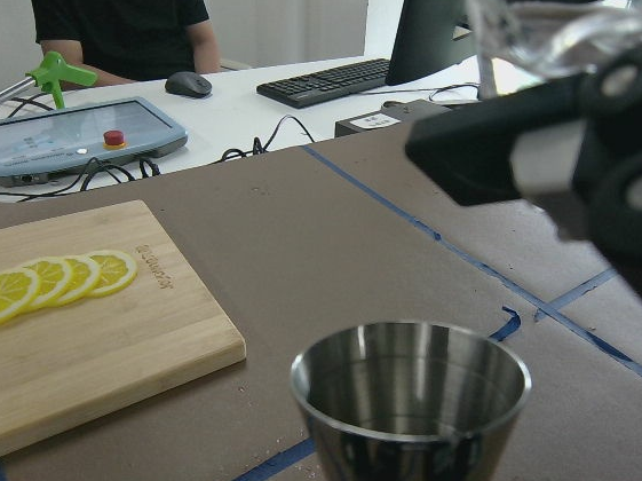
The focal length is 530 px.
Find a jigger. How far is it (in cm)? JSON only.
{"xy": [411, 404], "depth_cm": 14.4}
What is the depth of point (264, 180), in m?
0.617
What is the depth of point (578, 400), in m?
0.370
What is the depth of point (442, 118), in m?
0.105
